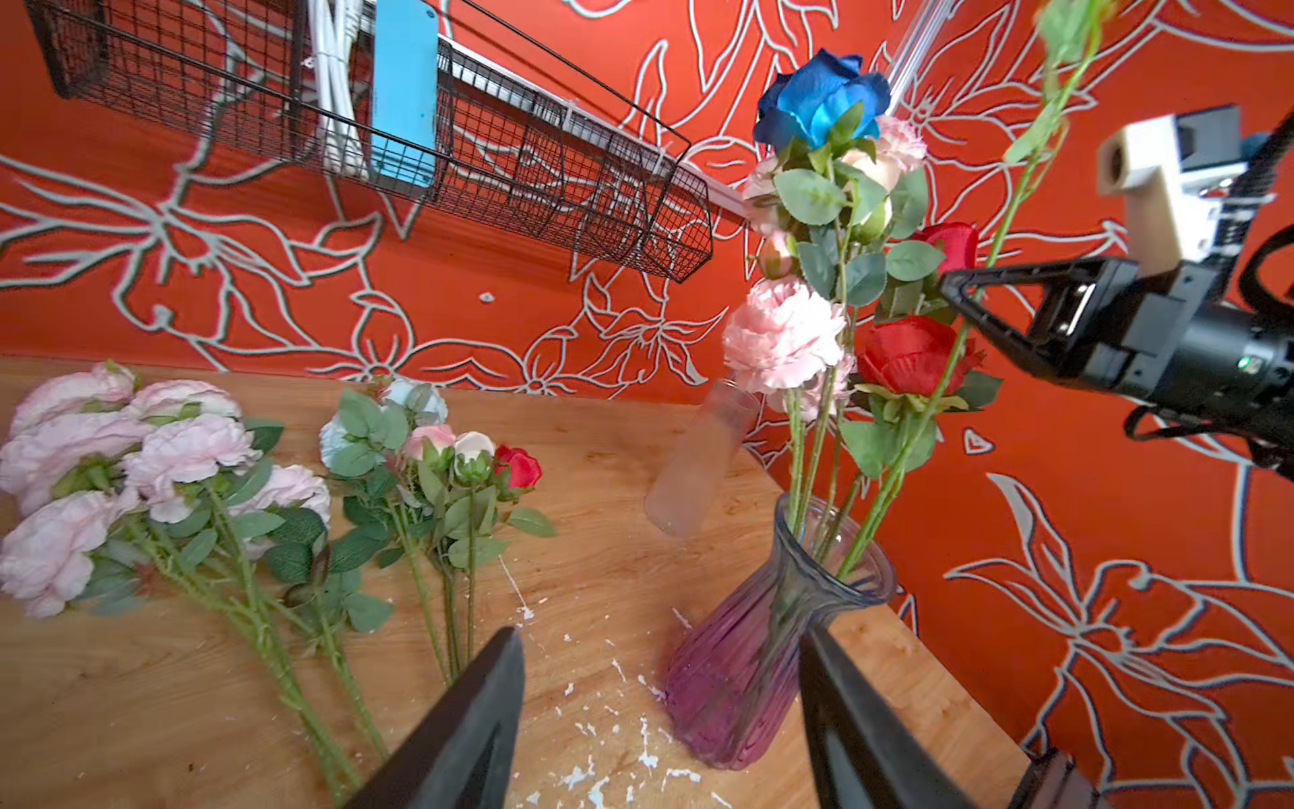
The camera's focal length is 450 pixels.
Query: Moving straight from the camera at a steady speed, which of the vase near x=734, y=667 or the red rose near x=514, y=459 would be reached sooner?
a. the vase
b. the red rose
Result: a
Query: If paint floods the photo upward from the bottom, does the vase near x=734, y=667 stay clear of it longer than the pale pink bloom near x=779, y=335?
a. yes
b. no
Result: b
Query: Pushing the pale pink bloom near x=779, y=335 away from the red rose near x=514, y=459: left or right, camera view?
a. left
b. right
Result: b
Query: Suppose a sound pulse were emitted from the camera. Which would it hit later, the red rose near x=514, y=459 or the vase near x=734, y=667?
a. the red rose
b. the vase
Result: a
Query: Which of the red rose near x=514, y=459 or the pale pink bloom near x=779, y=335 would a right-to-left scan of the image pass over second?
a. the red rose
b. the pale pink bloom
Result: a
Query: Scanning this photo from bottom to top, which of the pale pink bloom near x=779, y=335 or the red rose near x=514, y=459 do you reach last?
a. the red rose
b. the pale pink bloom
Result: b
